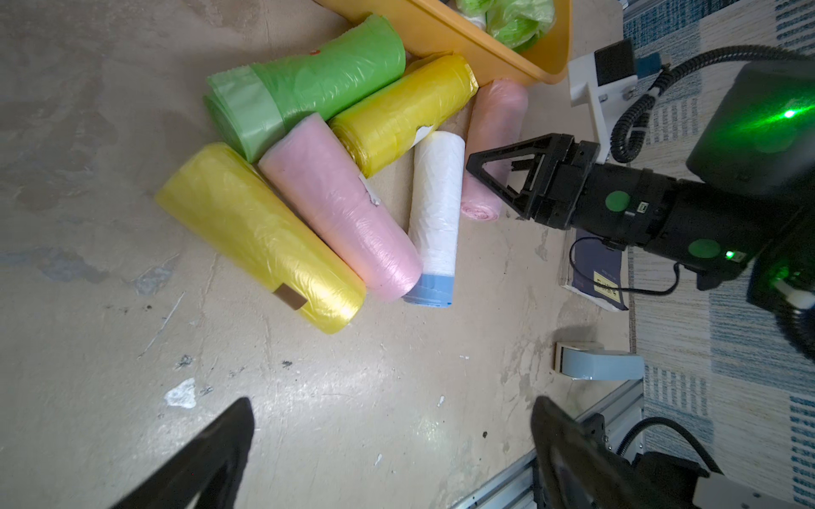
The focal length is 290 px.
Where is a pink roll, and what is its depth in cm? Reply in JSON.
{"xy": [310, 166], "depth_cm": 17.6}
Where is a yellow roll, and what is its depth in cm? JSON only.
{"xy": [216, 197], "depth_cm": 15.3}
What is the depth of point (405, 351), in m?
0.27
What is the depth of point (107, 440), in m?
0.16
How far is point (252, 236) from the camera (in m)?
0.16
